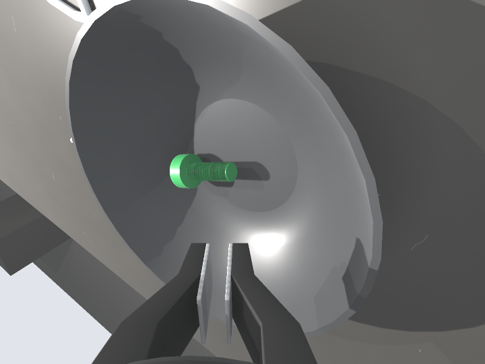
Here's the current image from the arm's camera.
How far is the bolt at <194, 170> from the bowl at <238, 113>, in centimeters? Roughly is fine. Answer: roughly 5 centimeters
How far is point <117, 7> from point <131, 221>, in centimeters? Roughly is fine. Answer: roughly 14 centimeters
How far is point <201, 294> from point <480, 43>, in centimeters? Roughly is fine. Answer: roughly 13 centimeters
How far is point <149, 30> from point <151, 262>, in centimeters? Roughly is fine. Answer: roughly 15 centimeters
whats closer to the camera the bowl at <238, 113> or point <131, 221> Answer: the bowl at <238, 113>
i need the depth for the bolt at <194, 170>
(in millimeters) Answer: roughly 189 millimeters
